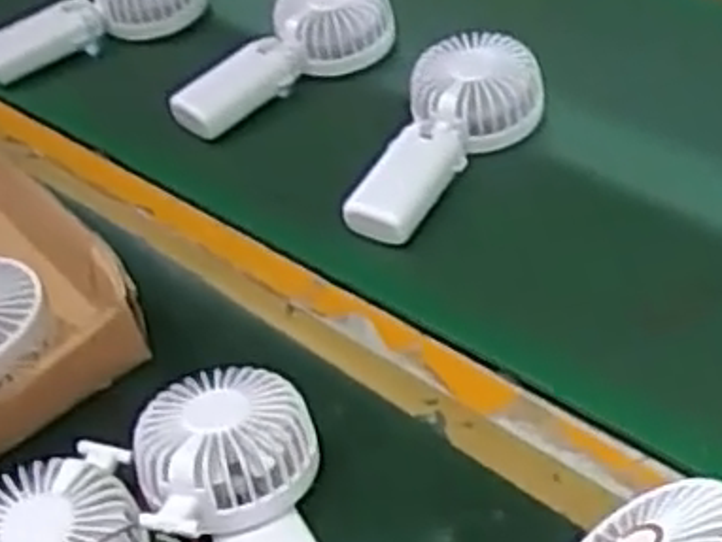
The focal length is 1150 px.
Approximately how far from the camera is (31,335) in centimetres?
66.3

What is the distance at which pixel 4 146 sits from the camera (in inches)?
32.75

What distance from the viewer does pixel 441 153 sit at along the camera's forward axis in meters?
0.74

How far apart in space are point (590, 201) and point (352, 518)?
0.27 meters

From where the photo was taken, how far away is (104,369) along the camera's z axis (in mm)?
639

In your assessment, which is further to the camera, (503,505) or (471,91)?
(471,91)

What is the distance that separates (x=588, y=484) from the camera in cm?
56.3

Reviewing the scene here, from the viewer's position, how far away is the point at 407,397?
2.025ft

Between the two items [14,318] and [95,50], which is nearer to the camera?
[14,318]

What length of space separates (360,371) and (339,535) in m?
0.11

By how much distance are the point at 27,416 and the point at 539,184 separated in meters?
0.35

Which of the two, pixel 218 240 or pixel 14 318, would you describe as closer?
pixel 14 318

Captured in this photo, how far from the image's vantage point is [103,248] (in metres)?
0.67

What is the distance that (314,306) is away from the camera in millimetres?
674

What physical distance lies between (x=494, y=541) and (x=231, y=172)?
1.219ft

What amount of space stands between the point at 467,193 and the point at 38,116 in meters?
0.36

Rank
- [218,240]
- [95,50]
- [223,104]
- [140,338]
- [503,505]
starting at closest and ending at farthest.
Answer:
[503,505] < [140,338] < [218,240] < [223,104] < [95,50]

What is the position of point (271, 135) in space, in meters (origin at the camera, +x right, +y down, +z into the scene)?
(-0.066, -0.100, 0.843)

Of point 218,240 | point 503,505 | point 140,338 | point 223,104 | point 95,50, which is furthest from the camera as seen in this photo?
point 95,50

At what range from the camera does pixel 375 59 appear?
0.87 metres

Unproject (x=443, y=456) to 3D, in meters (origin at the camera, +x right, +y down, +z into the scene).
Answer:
(0.042, 0.095, 0.588)

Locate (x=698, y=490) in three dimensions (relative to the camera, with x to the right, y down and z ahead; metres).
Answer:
(0.135, 0.088, 0.455)

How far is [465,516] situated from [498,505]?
0.02m
